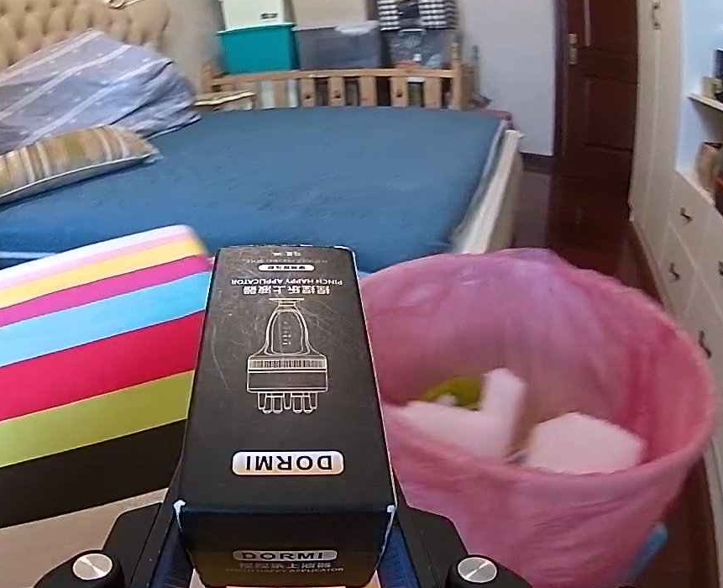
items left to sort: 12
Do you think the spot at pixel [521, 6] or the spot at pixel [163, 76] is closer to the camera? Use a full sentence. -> Comparing the spot at pixel [521, 6] and the spot at pixel [163, 76], the smaller distance from the camera belongs to the spot at pixel [163, 76].
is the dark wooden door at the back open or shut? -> it looks shut
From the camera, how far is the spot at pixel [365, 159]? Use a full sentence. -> The spot at pixel [365, 159] lies at roughly 128.8 centimetres from the camera.
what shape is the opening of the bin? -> round
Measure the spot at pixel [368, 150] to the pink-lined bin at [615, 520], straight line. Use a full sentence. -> distance from the spot at pixel [368, 150] to the pink-lined bin at [615, 520] is roughly 127.9 centimetres
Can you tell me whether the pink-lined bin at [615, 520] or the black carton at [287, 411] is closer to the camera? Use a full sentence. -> The pink-lined bin at [615, 520] and the black carton at [287, 411] differ in depth, and the closer of them is the black carton.
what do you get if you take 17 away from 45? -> 45 minus 17 is 28.
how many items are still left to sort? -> 12 items
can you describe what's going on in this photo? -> a gripper is holding a black dormi box up close, with a pink bin just to the right and something with colourful stripes on the left. behind that there's a bed with a blue cover and a couple of pillows, plus storage boxes against the far wall.
